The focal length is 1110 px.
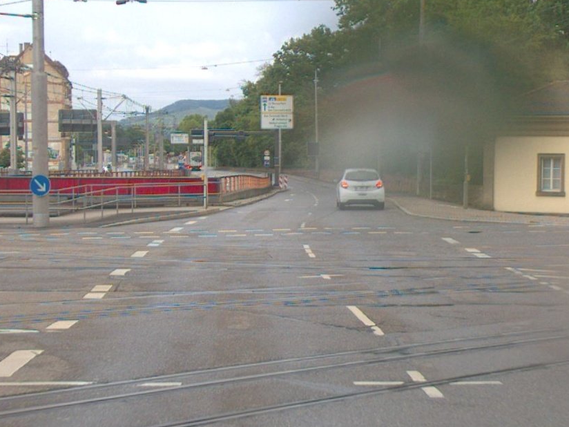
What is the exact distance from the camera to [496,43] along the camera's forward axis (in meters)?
54.4

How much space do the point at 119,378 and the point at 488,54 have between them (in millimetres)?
49190

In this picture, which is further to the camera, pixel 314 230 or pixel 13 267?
pixel 314 230

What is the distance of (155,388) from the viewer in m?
8.43

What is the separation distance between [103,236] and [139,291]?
37.9ft

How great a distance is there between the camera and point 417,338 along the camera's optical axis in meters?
11.1

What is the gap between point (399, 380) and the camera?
900 centimetres

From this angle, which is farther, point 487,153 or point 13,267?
point 487,153

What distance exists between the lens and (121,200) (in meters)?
40.1

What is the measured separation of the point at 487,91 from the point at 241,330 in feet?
144

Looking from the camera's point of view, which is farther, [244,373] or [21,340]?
[21,340]

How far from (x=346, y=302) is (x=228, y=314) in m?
2.32

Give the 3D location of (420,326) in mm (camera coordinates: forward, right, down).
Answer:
(11774, 1444, 1136)

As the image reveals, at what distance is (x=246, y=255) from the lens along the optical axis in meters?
21.6

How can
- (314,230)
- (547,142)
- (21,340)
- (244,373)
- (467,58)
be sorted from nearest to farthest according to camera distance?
(244,373), (21,340), (314,230), (547,142), (467,58)

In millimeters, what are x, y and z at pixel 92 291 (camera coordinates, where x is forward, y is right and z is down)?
(15547, -2649, 1028)

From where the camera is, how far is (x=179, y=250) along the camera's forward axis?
22.5m

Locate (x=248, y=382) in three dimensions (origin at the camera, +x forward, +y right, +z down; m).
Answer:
(8.62, -0.28, 1.24)

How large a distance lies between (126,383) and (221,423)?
57.6 inches

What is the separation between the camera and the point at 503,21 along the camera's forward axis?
61495 millimetres

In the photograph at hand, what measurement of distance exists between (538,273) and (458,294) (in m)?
3.28

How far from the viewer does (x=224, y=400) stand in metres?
7.99

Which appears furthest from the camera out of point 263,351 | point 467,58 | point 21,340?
point 467,58
